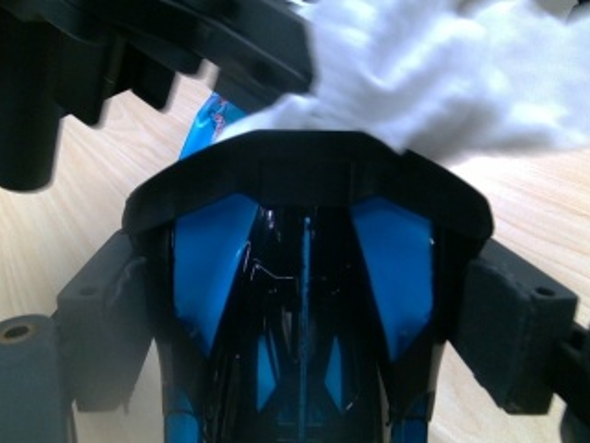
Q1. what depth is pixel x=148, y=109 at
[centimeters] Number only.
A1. 46.5

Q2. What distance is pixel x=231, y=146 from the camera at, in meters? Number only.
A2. 0.071

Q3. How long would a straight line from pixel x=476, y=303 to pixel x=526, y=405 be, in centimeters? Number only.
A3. 1.8

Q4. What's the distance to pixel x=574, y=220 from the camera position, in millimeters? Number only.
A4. 277

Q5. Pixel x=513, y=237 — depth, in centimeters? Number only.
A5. 27.0

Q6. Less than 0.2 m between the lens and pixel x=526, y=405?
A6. Yes.

